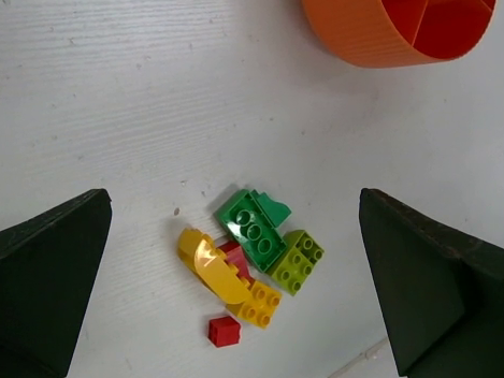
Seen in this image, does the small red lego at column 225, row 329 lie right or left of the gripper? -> left
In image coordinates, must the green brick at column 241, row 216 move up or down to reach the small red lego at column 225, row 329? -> down
